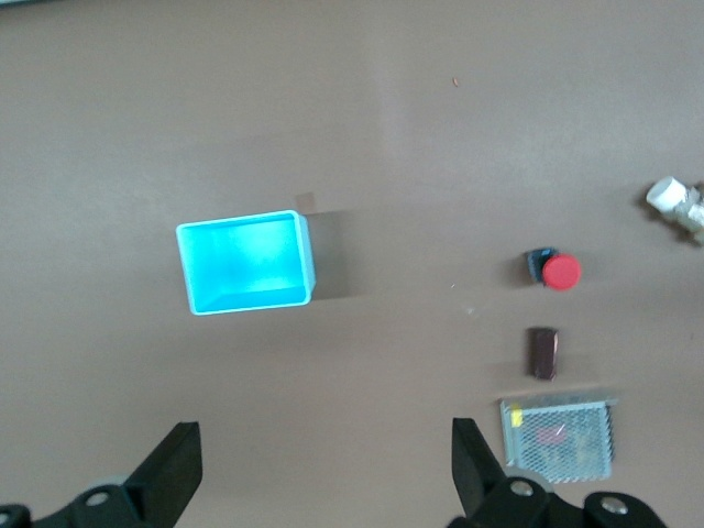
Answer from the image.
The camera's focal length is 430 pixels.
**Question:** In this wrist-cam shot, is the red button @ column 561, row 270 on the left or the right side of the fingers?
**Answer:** I'm going with right.

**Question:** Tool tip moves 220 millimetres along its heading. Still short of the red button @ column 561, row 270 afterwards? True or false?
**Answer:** true

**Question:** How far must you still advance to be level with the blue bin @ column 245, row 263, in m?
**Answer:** Close to 0.404 metres.

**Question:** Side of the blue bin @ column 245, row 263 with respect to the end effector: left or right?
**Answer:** I'm going with left.

